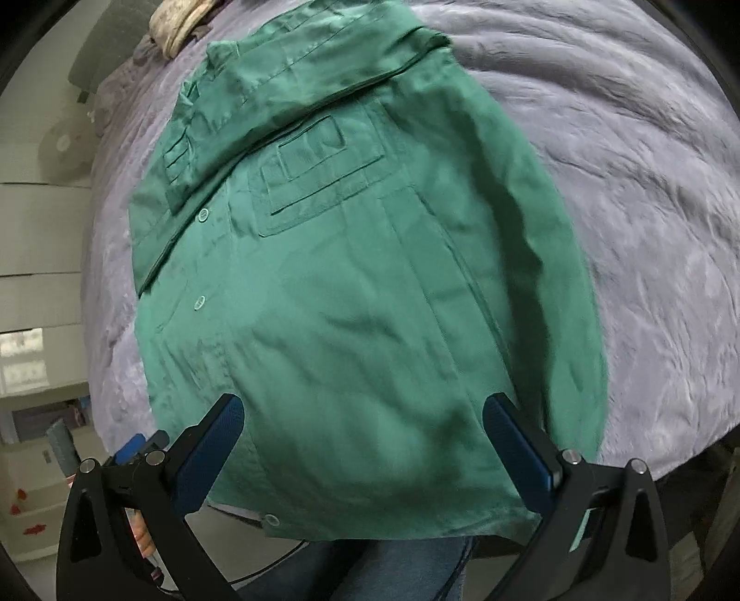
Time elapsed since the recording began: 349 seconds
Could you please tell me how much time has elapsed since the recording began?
349 seconds
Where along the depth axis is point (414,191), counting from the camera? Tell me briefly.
0.152 meters from the camera.
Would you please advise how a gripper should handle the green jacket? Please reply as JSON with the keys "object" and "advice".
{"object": "green jacket", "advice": "Pinch a fabric edge gently, avoid catching the buttons or the bedding underneath, and lift slowly."}
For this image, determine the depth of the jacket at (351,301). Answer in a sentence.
It's 0.157 meters away.
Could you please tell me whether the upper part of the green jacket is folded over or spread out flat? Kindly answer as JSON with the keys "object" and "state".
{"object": "green jacket", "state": "upper part folded over"}
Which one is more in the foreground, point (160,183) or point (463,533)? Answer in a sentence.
Point (463,533) is closer.
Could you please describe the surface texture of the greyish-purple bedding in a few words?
Soft, plush and wrinkled
